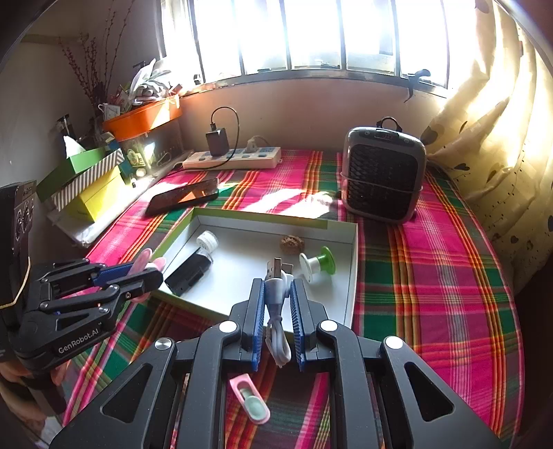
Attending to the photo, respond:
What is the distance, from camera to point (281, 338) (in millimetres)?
108

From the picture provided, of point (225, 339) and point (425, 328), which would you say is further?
point (425, 328)

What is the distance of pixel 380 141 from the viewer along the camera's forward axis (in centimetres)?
22.5

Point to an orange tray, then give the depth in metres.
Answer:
[142,117], 0.437 metres

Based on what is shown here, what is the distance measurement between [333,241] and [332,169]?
0.228 meters

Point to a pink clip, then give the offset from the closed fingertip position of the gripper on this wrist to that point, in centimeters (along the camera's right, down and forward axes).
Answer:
(251, 397), offset (-2.0, 9.6, 0.2)

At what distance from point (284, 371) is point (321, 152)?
1.624 ft

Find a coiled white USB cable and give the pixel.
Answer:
[277, 290]

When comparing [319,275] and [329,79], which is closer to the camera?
[319,275]

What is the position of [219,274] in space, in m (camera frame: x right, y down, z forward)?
(-0.069, 0.053, 0.256)

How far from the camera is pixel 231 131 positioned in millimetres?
594

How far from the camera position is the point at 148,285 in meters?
0.148

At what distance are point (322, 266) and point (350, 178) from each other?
0.434 feet

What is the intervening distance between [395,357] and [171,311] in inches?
9.38

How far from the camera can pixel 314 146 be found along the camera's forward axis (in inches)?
21.37

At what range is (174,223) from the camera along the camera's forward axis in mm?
349

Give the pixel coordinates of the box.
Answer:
[353,276]

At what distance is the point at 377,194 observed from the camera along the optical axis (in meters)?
0.263

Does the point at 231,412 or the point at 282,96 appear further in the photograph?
the point at 282,96

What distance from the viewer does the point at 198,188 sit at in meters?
0.413

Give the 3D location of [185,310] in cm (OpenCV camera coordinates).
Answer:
(-10.4, 9.2, 22.0)
